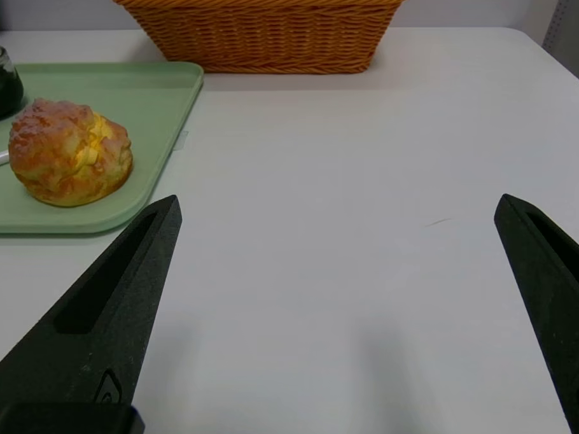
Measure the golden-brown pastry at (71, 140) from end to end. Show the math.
Actual span ≈ 6.9 cm
Endpoints: (64, 206), (76, 104)
Apparent span = √((76 - 64)² + (206 - 104)²) = 103 px
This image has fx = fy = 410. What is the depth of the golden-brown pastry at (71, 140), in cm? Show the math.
Distance = focal length · actual span / apparent span = 410 · 6.9 / 103 = 27.5 cm
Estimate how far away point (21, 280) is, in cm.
23.8
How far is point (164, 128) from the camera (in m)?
0.365
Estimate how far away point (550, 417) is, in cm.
17.9
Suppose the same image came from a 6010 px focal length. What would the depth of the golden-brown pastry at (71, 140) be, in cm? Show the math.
Distance = focal length · actual span / apparent span = 6010 · 6.9 / 103 = 402.6 cm
